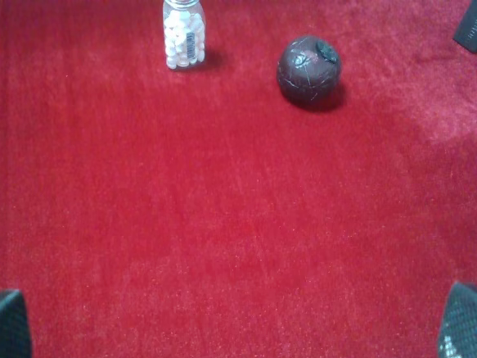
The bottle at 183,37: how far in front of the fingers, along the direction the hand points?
Estimated 15.4 in.
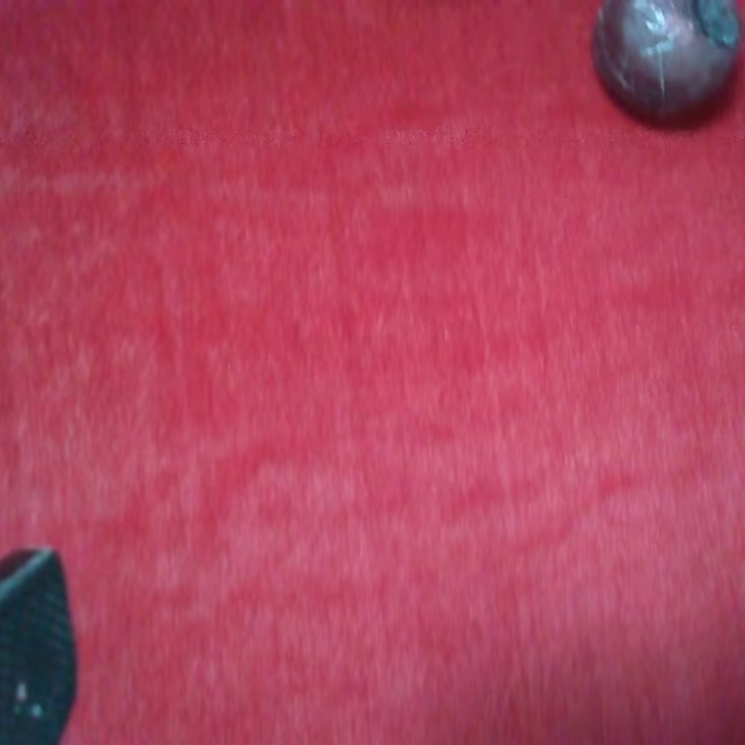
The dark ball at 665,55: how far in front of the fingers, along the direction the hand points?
Estimated 11.4 in.
